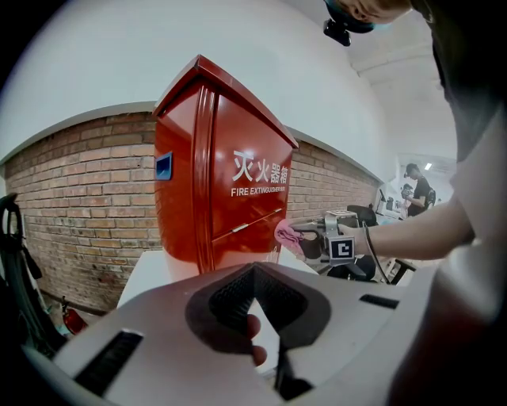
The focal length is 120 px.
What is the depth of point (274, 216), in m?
0.318
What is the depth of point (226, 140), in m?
0.142
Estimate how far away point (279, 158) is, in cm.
27.7
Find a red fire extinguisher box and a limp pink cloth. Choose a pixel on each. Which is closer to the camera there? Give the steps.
Red fire extinguisher box: at (224, 152), depth ≈ 14.3 cm
Limp pink cloth: at (286, 235), depth ≈ 32.2 cm
Comparison: 14.3 < 32.2
Closer to the camera: red fire extinguisher box
